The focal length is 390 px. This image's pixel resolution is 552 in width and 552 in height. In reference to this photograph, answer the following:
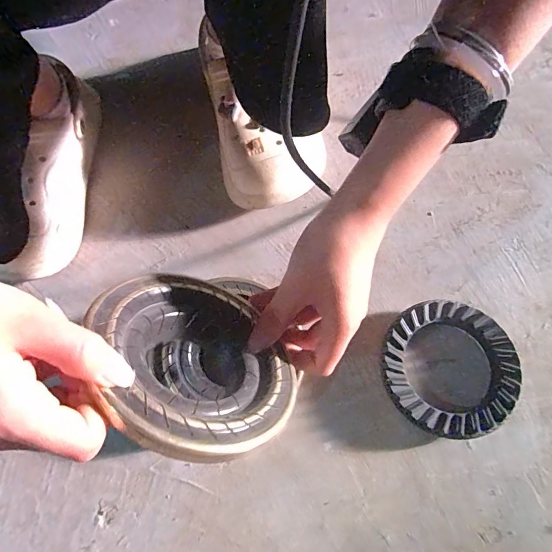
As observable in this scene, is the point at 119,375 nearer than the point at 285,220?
Yes

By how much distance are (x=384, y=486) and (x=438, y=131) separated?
27.6 centimetres

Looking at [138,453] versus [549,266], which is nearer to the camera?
[138,453]

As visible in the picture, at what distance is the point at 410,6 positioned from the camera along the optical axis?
0.514 meters

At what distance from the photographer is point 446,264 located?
15.10 inches

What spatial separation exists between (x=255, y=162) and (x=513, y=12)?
218mm

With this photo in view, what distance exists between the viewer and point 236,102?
37.0 cm

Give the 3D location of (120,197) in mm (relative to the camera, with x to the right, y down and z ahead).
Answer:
(-171, -87, 428)

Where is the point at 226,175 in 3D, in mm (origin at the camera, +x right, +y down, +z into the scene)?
(-52, -104, 405)

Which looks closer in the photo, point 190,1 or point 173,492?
point 173,492

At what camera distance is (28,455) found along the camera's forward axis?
0.334m

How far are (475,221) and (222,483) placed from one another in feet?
1.134

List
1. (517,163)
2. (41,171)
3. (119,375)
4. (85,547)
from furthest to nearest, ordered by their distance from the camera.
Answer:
(517,163)
(41,171)
(85,547)
(119,375)

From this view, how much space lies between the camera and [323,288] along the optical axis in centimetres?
23.5

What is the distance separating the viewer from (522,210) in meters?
0.404

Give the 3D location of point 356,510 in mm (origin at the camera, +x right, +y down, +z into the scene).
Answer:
(66, 192, 317)

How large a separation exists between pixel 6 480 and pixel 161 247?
0.240 m

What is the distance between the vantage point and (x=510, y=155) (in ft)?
1.393

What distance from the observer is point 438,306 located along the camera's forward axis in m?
0.348

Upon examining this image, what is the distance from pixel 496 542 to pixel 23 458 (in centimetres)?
39.3

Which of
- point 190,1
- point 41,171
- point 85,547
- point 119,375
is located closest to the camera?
point 119,375

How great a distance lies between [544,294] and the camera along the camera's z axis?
1.215 feet

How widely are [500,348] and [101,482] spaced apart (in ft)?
1.182
